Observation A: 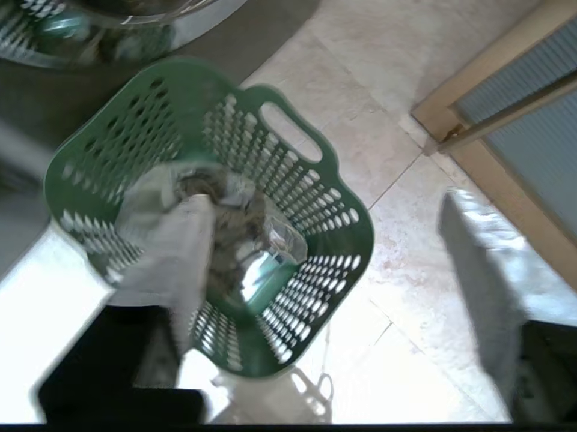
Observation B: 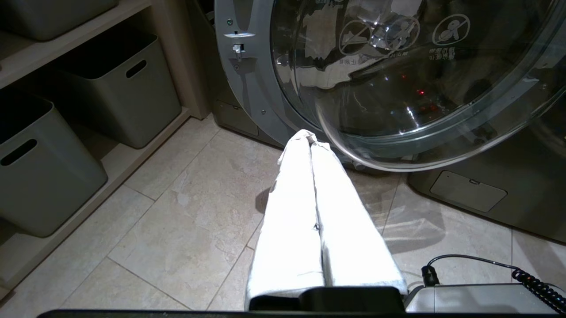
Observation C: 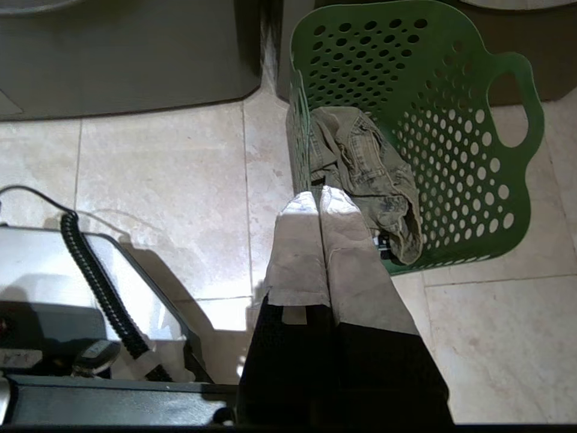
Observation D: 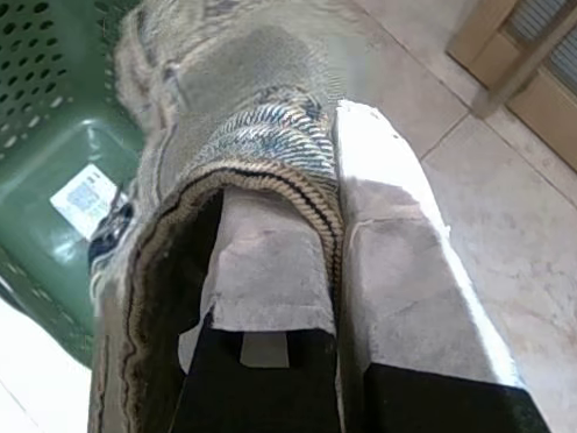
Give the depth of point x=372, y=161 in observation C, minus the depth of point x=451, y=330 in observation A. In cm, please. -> -17 cm
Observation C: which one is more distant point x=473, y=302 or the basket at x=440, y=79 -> Point x=473, y=302
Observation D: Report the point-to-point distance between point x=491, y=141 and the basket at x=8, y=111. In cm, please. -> 64 cm
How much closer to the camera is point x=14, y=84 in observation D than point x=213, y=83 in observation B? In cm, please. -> 17 cm
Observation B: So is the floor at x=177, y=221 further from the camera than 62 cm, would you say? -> Yes
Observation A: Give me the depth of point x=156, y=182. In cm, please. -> 71 cm
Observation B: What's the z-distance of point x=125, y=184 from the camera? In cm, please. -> 104 cm
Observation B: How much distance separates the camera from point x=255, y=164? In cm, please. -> 107 cm
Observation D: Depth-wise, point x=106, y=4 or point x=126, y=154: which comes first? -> Point x=106, y=4
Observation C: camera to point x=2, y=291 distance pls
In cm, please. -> 49 cm
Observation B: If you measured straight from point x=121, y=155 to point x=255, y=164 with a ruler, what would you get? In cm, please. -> 49 cm
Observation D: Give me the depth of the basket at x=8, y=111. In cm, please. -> 85 cm
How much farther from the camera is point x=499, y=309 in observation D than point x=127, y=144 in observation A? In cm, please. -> 40 cm
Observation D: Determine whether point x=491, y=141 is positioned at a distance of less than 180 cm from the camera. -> Yes
